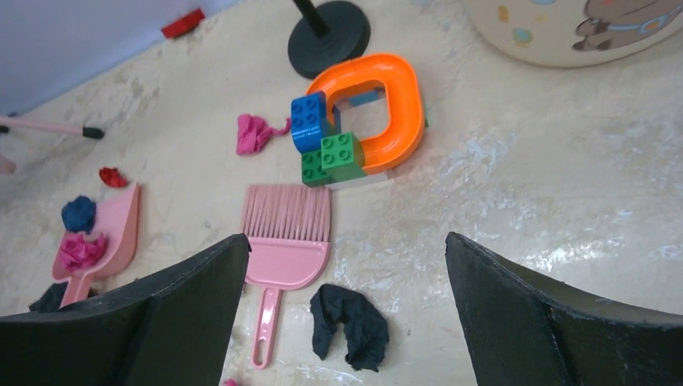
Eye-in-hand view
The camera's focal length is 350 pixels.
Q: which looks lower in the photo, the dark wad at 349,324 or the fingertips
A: The dark wad at 349,324
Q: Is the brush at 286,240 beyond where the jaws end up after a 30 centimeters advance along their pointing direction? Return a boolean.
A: False
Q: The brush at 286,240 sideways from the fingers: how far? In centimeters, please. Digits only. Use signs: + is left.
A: +6.4
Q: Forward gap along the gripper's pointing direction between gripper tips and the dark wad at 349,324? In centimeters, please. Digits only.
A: 4.9
